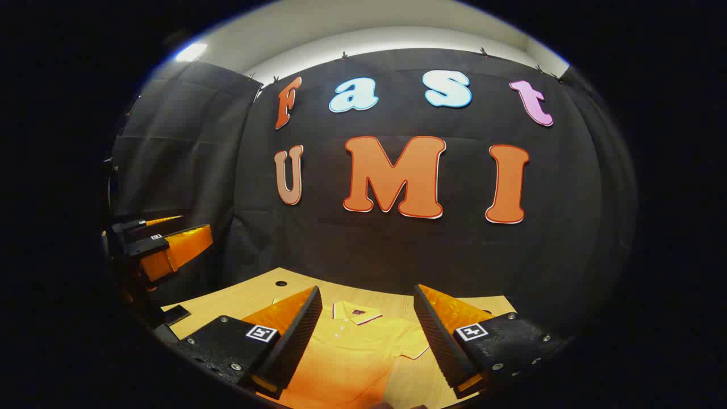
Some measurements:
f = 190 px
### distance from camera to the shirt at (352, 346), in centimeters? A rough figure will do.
34 cm

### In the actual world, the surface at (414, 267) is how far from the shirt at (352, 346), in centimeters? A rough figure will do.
39 cm

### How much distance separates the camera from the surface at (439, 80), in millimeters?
479 mm

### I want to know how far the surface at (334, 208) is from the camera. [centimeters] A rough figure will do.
69 cm

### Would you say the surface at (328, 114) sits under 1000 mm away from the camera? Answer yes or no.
yes

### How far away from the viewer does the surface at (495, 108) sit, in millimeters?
428 mm

